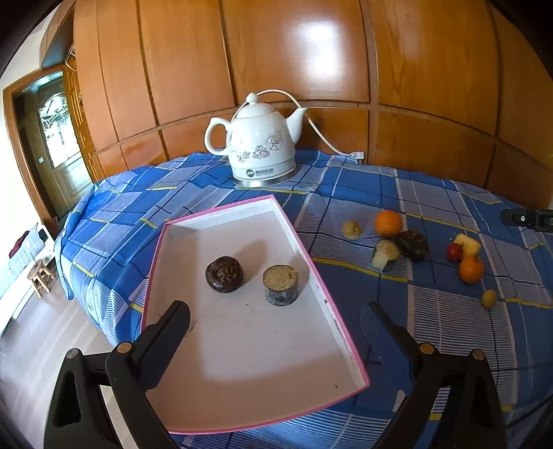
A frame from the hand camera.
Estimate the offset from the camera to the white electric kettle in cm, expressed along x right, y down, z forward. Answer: (-2.5, -19.7, 37.9)
